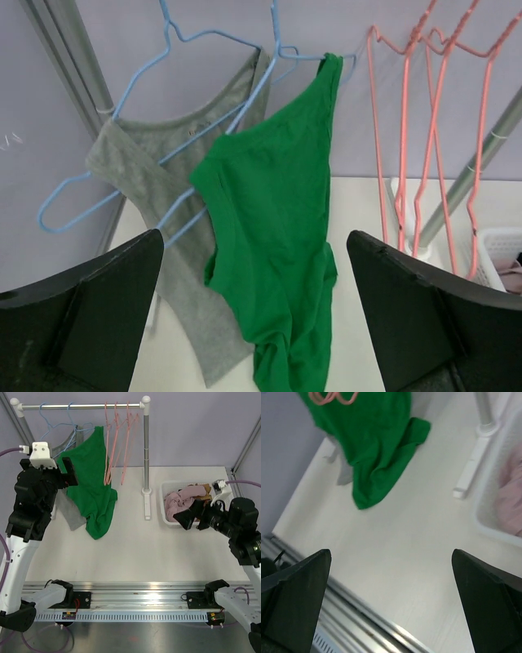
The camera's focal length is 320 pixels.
Q1. From this vantage point, how far off is point (x=186, y=266)? Roughly is fine. Reply in plain English.
A1. Somewhere near 48 centimetres.

Q2. From point (x=507, y=273), how far is point (x=30, y=139)? Roughly is fine. Reply in plain English.
A2. About 79 centimetres apart.

Q3. Identify the one closer to the camera: point (x=192, y=74) or point (x=30, y=139). Reply in plain English.
A3. It looks like point (x=30, y=139) is nearer.

Q4. Please estimate how far point (x=192, y=74) lies from point (x=186, y=203). Roughly is fine. Reply in plain English.
A4. ~28 centimetres

Q5. If you measured from the camera, would point (x=389, y=14) or point (x=186, y=203) be closer? Reply in plain English.
A5. Going with point (x=186, y=203).

Q6. What's the camera's distance to point (x=172, y=123)? Roughly is fine. Reply in plain English.
A6. Maybe 36 centimetres.

Q7. how far away is point (x=507, y=273) from the camera in this shot
Roughly is fine. Reply in plain English.
A7. Roughly 53 centimetres.

Q8. Please determine how far apart point (x=186, y=266) and point (x=172, y=123) are. Roughly is fine. Reply in plain English.
A8. About 22 centimetres.

